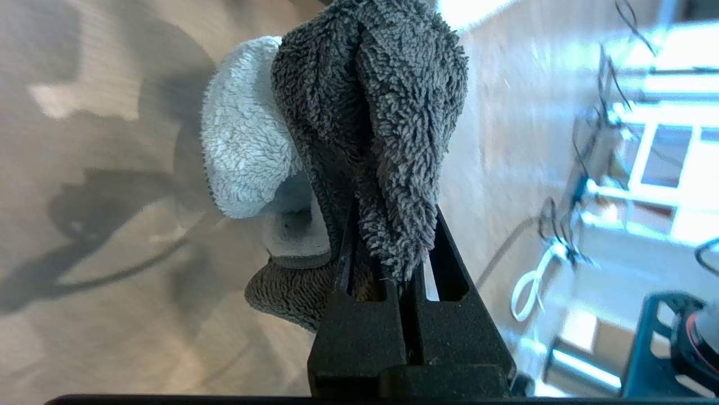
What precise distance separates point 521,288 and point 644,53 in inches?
54.69

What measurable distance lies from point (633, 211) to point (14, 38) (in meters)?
1.692

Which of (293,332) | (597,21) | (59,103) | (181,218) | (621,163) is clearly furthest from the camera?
(621,163)

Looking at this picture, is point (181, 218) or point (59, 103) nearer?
point (59, 103)

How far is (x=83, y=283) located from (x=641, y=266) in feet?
5.466

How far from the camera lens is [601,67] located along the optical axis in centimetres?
116.4

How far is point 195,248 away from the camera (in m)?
0.316

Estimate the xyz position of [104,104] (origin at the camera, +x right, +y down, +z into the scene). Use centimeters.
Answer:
(-17.4, -7.0, 24.3)

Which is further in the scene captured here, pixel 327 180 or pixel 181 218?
pixel 181 218

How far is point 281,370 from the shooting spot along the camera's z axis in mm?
428

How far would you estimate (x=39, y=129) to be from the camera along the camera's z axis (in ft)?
0.724

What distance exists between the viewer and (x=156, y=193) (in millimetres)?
281

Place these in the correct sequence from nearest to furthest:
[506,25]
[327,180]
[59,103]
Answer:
[327,180]
[59,103]
[506,25]

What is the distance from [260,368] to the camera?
1.317 feet

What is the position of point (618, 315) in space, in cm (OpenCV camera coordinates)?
(103.7, 43.8, 144.3)

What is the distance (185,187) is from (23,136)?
0.104 m

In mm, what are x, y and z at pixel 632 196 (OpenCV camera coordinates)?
(1034, -40, 1362)

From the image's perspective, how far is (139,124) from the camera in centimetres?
26.2

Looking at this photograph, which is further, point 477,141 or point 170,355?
point 477,141

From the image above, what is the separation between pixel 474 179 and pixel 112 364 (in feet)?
1.928

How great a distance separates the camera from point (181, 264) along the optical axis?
1.014 ft

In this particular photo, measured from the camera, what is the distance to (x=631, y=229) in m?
1.352

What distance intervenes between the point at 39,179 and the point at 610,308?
5.852 feet
